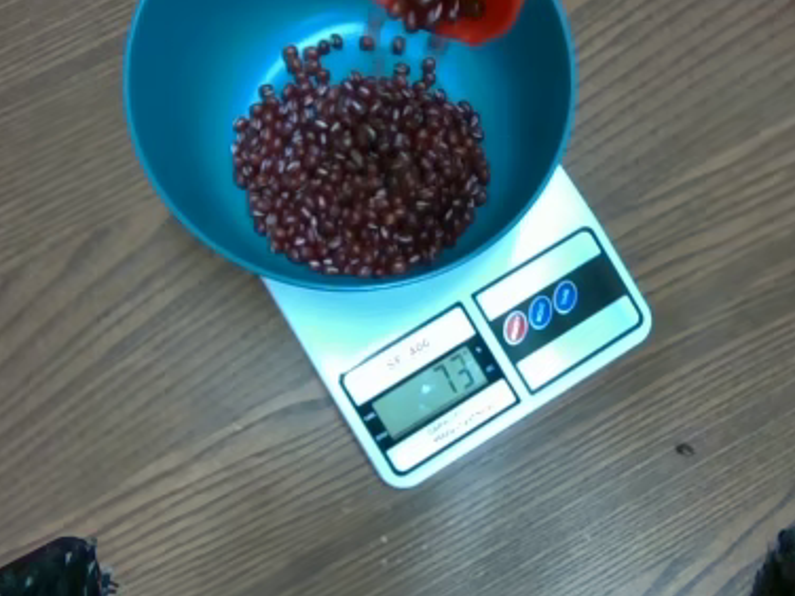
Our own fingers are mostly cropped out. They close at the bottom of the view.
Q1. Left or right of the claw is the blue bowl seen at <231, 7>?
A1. left

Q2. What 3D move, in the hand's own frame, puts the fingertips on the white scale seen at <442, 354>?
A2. 0.2 centimeters right / 7.7 centimeters down / 21.5 centimeters forward

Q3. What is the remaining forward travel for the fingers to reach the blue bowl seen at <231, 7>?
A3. 25.2 centimeters

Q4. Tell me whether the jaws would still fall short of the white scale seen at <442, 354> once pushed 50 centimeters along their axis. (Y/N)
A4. N

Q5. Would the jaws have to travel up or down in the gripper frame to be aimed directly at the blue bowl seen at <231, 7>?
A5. up

